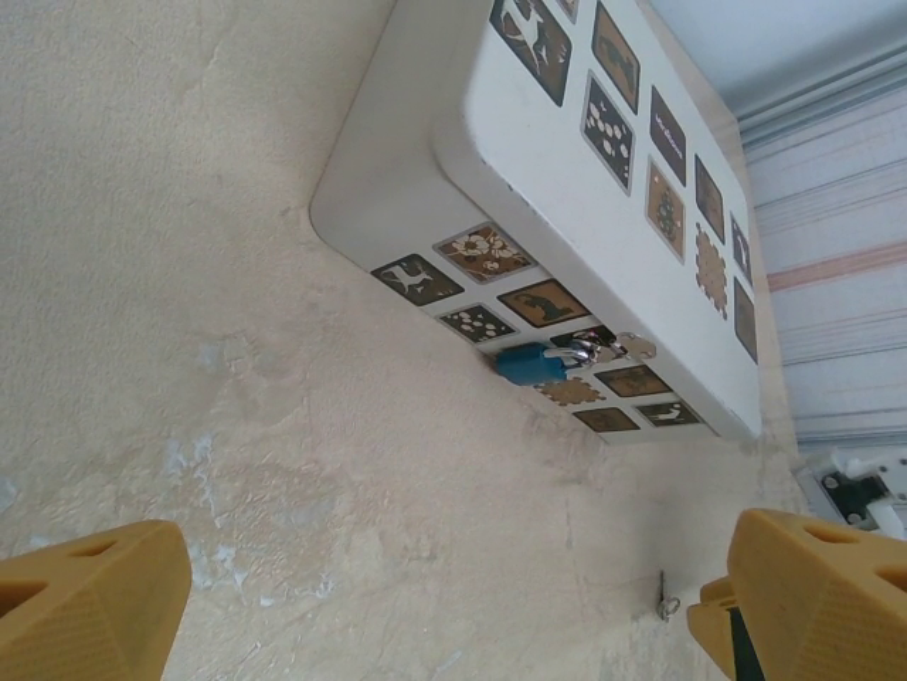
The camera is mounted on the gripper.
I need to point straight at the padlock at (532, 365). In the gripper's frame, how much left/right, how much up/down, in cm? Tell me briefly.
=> It's 3.6 cm right and 4.9 cm down.
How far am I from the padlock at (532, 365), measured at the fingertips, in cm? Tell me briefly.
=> 16.2 cm.
